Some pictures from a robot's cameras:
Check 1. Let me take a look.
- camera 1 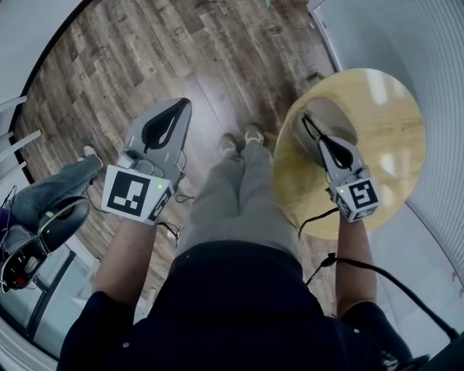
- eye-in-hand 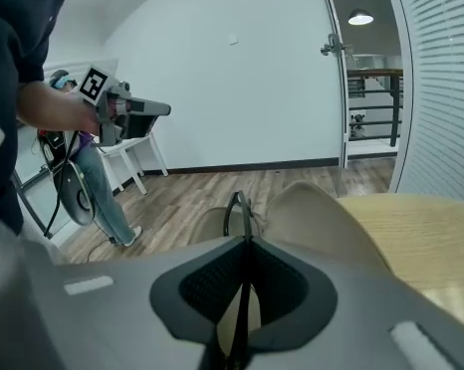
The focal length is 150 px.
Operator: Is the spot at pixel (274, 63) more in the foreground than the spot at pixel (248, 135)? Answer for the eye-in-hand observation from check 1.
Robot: Yes.
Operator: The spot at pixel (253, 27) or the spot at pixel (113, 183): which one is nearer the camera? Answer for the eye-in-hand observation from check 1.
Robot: The spot at pixel (253, 27).
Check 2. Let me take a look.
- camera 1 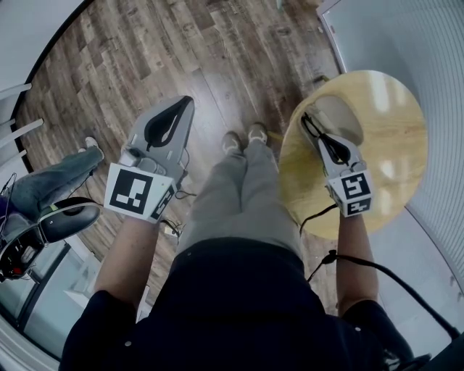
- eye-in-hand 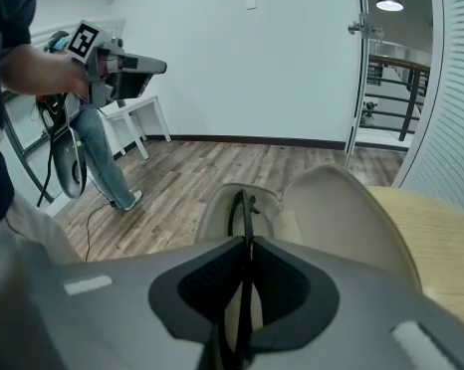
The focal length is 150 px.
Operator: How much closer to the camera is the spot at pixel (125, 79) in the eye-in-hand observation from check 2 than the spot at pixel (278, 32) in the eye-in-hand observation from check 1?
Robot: 0.63 meters.
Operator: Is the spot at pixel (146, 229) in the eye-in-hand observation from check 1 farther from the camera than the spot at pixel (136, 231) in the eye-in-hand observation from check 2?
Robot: Yes.
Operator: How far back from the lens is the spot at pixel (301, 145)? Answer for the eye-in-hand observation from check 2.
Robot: About 1.49 meters.
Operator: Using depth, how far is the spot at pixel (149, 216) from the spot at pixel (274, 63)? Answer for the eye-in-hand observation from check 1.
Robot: About 1.98 meters.
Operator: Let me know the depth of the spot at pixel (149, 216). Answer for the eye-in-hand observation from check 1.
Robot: About 1.57 meters.
